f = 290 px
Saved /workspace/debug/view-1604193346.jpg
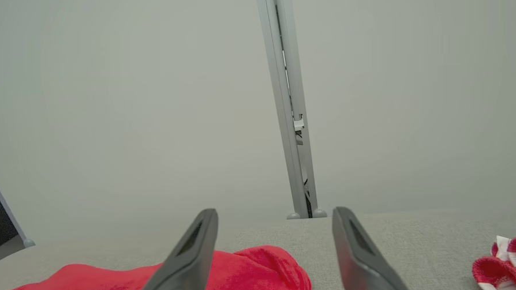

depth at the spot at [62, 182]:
874 millimetres
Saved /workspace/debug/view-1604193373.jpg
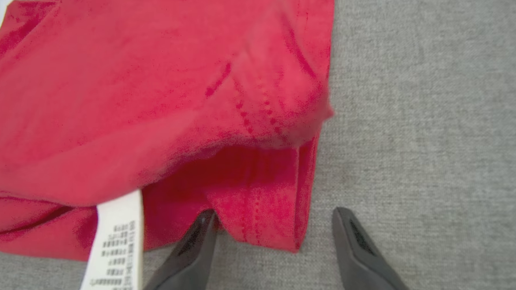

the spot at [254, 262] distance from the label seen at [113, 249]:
46 millimetres
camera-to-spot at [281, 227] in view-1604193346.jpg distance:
465 millimetres
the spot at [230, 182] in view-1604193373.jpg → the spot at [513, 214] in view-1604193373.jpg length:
93 millimetres
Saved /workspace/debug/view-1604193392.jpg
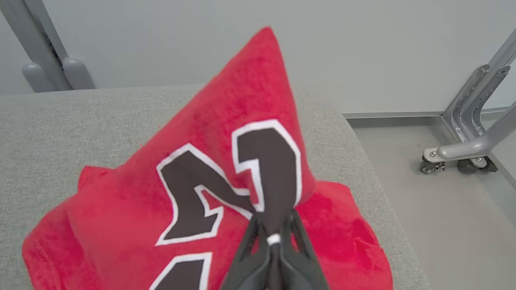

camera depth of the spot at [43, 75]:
582 millimetres
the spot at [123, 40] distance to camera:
578 millimetres
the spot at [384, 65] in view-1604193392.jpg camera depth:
730 millimetres
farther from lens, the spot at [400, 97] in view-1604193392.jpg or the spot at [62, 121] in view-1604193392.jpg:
The spot at [400, 97] in view-1604193392.jpg
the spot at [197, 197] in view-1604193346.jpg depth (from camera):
807 millimetres
